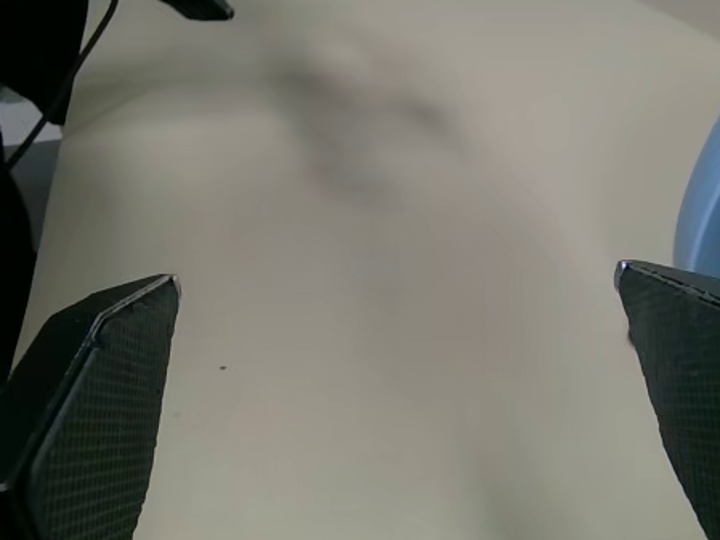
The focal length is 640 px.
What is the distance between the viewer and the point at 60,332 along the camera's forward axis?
73 mm

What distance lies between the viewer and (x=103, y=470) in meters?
0.070

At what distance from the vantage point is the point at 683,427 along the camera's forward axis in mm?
85

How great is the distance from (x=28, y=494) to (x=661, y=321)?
3.21 inches

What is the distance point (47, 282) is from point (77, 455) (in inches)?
12.54

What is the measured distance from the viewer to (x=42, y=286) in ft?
1.133

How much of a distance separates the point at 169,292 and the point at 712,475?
7.7 centimetres

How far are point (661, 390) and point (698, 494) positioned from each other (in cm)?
1.5

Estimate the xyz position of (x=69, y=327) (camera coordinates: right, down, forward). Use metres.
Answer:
(-0.034, 0.007, 0.074)

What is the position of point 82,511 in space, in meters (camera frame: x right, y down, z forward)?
(-0.028, 0.025, 0.065)

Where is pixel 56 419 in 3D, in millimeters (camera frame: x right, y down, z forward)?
(-30, 15, 61)

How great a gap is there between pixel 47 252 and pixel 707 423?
1.209 ft

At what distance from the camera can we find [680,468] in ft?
0.283

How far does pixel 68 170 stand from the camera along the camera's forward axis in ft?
1.415

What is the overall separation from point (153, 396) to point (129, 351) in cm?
1.1

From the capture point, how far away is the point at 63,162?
44.1 centimetres

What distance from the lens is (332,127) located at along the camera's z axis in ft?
1.495

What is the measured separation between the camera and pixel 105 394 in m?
0.071
